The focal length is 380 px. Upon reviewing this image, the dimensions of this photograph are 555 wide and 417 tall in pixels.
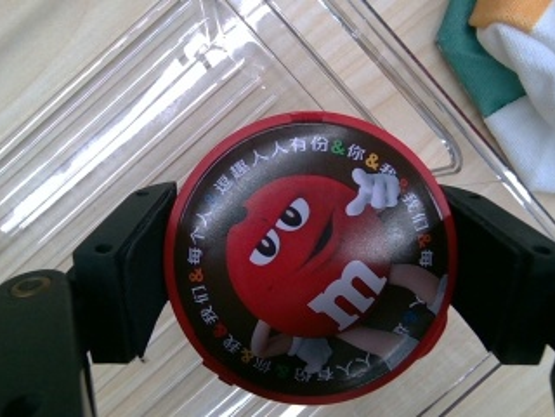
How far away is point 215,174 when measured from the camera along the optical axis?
0.075 metres

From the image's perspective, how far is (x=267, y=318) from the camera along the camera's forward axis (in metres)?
0.075

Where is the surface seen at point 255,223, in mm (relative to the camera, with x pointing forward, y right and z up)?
(75, -4, -3)

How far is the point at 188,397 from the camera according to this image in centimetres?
16.2

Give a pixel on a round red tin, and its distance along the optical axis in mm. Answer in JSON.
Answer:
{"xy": [309, 261], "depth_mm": 75}

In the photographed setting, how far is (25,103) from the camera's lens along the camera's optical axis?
0.160 metres

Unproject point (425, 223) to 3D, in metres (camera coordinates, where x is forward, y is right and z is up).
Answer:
(0.075, 0.029, -0.003)

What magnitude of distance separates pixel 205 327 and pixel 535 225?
15.6 cm

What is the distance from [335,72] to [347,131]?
97 mm

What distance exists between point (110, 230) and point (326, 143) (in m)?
0.047

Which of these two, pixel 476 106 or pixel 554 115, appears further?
pixel 476 106

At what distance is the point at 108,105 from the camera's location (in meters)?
0.160

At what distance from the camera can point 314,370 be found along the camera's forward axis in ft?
0.243

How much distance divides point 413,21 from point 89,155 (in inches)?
5.92

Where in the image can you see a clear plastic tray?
[170, 86]

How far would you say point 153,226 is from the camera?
0.270 ft

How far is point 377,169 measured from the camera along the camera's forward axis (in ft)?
0.243

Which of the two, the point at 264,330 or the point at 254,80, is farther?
the point at 254,80

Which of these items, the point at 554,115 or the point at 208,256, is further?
the point at 554,115
